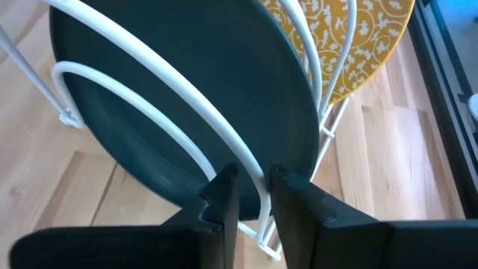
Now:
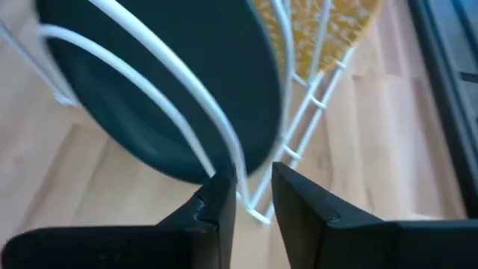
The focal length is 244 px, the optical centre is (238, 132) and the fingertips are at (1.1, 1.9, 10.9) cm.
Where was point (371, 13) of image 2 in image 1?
[390, 51]
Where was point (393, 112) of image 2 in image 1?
[401, 145]
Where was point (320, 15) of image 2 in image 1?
[338, 47]
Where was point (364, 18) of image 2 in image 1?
[381, 53]
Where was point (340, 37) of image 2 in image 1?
[357, 70]
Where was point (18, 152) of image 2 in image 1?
[16, 179]
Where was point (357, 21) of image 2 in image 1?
[375, 55]
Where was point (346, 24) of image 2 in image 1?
[363, 58]
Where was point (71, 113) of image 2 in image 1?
[75, 134]
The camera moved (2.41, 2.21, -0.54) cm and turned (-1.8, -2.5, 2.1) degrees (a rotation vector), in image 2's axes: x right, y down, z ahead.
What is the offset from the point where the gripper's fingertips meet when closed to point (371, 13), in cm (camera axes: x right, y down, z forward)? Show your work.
Same point in image 1: (390, 51)
Lens distortion: small
Without the rotation = (390, 51) rotated by (1.8, 2.5, -2.1) degrees = (404, 34)
Parallax in x = 404 - 371 = 33 px
Pixels from centre = 404 - 238 = 166 px
Depth = (focal length * move right - pixels from centre * move ahead) / parallax = (244 * 2.41 - 166 * (-0.54)) / 33 = (588.04 - (-89.64)) / 33 = 677.68 / 33 = 20.5 cm
Right of the camera ≈ 11.3 cm
Down from the camera ≈ -10.1 cm
From the fingertips = (right, down, depth) - fingertips = (11.3, -10.1, 20.5) - (1.1, 1.9, 10.9) = (10.2, -12.0, 9.6) cm
Between the fingers? no
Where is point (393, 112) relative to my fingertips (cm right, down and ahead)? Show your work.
Same point in image 1: (401, 145)
Lens distortion: small
Without the rotation = (401, 145) rotated by (1.8, 2.5, -2.1) degrees = (417, 131)
Parallax in x = 417 - 393 = 24 px
Pixels from centre = 417 - 238 = 179 px
Depth = (focal length * move right - pixels from centre * move ahead) / parallax = (244 * 2.41 - 179 * (-0.54)) / 24 = (588.04 - (-96.66)) / 24 = 684.7 / 24 = 28.5 cm
Right of the camera ≈ 18.3 cm
Down from the camera ≈ -2.4 cm
From the fingertips = (right, down, depth) - fingertips = (18.3, -2.4, 28.5) - (1.1, 1.9, 10.9) = (17.2, -4.3, 17.6) cm
Between the fingers? no
